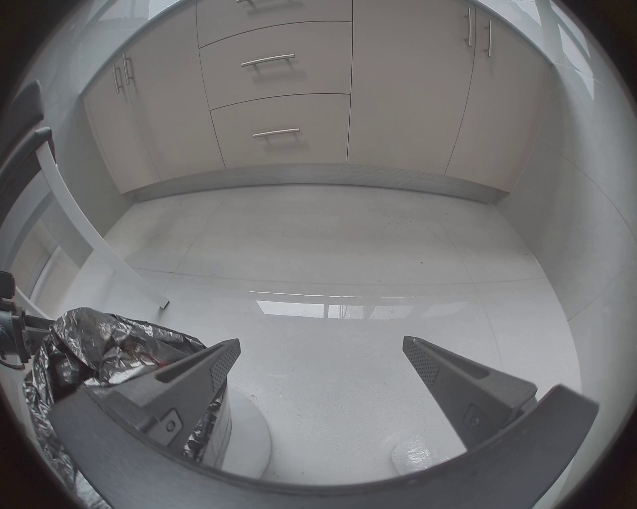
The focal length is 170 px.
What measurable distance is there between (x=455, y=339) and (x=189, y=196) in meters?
1.080

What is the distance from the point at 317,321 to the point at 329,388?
119 mm

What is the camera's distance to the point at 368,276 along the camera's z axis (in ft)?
1.236

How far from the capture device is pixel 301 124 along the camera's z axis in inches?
17.71

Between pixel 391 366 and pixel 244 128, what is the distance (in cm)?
73.7

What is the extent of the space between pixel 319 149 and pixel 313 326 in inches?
20.58

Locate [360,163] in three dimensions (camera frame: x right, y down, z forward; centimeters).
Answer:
(14.5, -31.6, 53.7)

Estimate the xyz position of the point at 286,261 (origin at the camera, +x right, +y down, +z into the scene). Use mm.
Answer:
(-78, 16, 408)

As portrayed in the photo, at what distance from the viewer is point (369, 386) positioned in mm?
231

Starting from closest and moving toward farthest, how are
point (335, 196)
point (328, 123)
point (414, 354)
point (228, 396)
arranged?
point (414, 354) → point (228, 396) → point (328, 123) → point (335, 196)

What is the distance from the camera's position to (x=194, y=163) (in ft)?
1.745

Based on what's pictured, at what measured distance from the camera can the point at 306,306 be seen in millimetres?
332

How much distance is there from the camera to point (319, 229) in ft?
1.586

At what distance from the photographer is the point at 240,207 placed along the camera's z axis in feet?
1.882

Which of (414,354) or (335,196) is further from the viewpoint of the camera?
(335,196)

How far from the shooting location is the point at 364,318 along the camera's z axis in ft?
1.027

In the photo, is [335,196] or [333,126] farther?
[335,196]

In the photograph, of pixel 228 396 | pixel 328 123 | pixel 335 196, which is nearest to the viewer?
pixel 228 396

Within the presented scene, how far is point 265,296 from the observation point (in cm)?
34.8

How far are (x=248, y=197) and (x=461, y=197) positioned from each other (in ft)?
3.084

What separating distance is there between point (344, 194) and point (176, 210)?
714 millimetres

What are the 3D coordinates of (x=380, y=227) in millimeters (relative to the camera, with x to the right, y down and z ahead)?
(184, -82, 490)

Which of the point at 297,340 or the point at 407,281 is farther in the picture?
the point at 407,281
